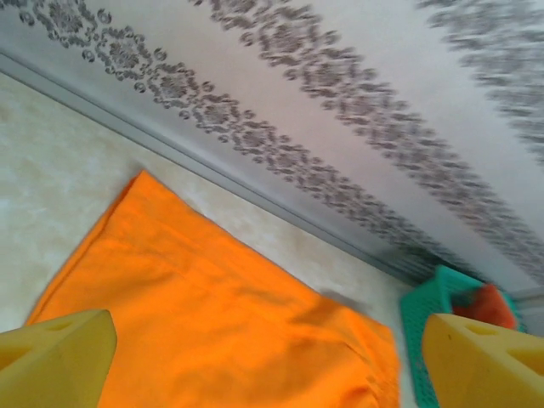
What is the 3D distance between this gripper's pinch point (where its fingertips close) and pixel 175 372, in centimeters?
28.1

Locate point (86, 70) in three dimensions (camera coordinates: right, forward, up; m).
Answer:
(-0.205, 0.377, 0.156)

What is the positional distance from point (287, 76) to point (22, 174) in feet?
0.930

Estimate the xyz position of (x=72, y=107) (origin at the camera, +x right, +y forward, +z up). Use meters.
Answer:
(-0.221, 0.378, 0.113)

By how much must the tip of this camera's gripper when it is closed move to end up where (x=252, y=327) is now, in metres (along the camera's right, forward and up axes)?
(-0.017, 0.313, -0.113)

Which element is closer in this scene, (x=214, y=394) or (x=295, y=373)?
(x=214, y=394)

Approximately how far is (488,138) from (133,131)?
0.441 m

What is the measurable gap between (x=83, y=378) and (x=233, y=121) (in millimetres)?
375

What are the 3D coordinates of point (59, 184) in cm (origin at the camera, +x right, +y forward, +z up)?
(-20.9, 33.4, 2.3)

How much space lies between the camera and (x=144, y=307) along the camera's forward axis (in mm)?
333

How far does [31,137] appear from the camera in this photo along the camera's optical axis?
0.334 metres

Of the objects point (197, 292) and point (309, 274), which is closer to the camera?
point (197, 292)

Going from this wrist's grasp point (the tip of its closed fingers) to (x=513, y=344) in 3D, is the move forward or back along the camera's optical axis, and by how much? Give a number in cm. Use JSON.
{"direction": "back", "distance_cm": 2.2}

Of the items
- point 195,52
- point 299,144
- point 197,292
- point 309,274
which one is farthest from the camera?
point 309,274

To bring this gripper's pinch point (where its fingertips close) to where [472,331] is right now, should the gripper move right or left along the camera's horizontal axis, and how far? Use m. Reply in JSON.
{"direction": "right", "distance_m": 0.048}

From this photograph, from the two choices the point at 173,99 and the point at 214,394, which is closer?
the point at 214,394

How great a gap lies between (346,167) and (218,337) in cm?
28.3

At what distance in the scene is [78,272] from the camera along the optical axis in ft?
1.021

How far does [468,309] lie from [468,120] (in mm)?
438

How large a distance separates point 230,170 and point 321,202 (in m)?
0.161

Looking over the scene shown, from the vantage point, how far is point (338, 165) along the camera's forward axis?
18.67 inches

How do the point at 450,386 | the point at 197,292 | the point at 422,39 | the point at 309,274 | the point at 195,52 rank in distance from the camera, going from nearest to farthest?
the point at 450,386
the point at 422,39
the point at 195,52
the point at 197,292
the point at 309,274

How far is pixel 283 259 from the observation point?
1.623ft

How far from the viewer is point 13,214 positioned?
299 mm

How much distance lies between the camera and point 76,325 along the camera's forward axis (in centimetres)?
7.9

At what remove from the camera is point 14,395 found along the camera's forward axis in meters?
0.059

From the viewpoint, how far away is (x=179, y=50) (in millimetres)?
349
